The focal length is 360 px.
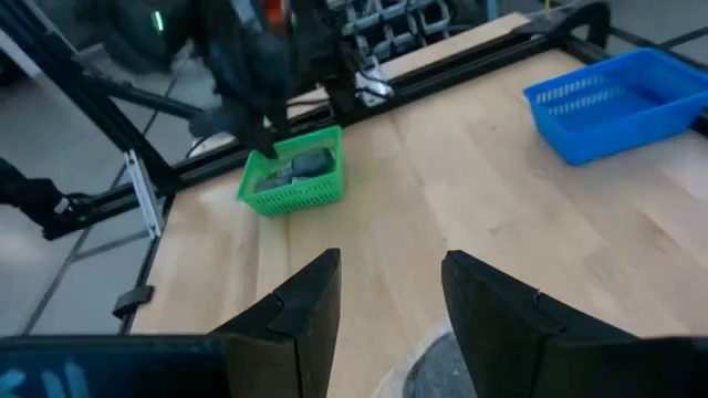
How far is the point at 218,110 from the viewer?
1.117 feet

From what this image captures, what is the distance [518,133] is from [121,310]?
59.7cm

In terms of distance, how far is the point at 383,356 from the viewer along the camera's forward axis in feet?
1.106

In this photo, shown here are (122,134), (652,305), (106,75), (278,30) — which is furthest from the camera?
(122,134)

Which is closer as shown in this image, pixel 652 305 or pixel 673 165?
pixel 652 305

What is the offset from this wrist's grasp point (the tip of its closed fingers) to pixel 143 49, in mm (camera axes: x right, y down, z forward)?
(-189, -147, 188)

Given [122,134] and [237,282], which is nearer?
[237,282]

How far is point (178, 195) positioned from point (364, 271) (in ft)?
1.436

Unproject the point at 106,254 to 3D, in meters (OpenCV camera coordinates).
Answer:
(-1.478, 0.303, 2.107)

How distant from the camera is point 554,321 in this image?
0.206 feet

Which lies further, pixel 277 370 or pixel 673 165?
pixel 673 165

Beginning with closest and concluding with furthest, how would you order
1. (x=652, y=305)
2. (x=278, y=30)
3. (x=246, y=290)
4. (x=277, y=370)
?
1. (x=277, y=370)
2. (x=652, y=305)
3. (x=278, y=30)
4. (x=246, y=290)

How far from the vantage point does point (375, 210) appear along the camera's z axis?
47.3 centimetres

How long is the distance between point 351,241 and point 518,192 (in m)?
0.206

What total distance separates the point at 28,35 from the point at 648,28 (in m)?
2.804

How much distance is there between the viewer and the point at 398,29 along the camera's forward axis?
2.206m

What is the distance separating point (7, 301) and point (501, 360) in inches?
117.23

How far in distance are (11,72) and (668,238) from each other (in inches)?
241.26

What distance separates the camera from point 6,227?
110.48 inches

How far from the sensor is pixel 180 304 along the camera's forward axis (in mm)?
469

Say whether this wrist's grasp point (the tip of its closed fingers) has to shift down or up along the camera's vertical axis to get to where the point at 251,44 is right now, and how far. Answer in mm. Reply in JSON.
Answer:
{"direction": "up", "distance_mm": 179}

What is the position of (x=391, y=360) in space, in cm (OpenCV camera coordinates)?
(3.2, 14.6, 33.2)

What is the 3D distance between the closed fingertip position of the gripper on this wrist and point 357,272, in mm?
311

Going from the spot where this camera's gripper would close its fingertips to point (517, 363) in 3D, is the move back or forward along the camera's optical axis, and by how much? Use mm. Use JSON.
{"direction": "back", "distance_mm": 43}

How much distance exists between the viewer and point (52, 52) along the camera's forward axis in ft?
1.582

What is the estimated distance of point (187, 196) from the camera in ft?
2.149

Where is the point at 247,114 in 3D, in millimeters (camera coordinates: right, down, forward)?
(-117, -95, 383)
